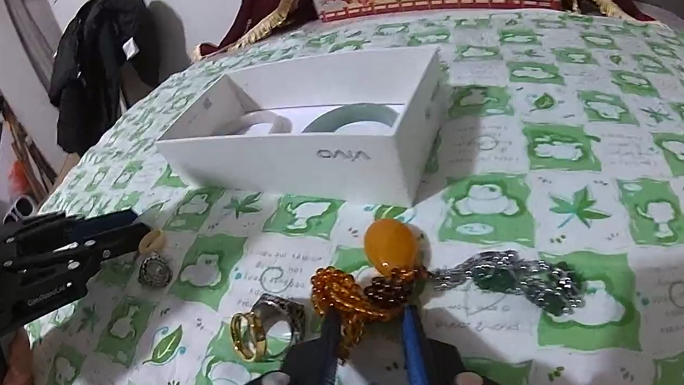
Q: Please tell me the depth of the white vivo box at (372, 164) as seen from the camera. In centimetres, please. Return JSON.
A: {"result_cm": 15.0}
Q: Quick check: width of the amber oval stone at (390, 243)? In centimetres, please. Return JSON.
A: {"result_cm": 2.2}
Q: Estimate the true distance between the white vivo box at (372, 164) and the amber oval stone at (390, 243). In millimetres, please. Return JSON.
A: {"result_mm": 39}
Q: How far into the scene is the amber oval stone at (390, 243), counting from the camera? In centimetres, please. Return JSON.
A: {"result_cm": 13.6}
